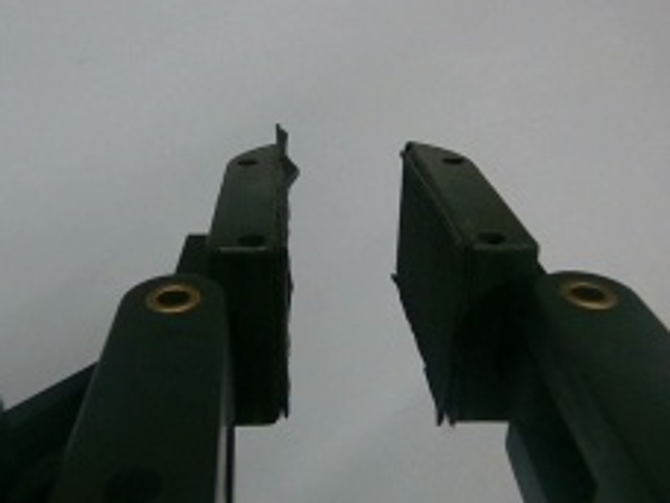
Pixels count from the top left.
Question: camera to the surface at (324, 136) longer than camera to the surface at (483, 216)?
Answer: yep

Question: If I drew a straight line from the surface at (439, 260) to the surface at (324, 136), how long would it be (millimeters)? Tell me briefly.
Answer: Somewhere around 139 mm.

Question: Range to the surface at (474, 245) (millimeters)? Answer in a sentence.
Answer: I'd estimate 83 mm.

